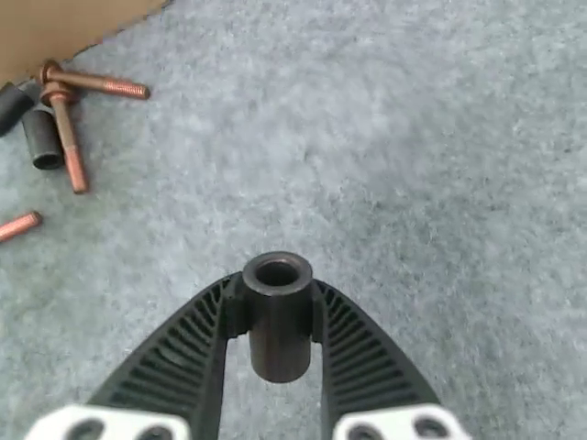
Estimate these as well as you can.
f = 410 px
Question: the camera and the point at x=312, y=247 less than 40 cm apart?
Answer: yes

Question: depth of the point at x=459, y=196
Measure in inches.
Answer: about 9.2 in

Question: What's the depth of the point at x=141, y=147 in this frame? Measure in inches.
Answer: about 10.3 in

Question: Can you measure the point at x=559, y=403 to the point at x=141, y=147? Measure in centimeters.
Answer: about 27.1 cm

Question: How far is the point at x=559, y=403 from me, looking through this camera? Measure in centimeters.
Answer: about 20.0 cm

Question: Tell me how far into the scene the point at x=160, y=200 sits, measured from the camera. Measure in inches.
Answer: about 9.9 in

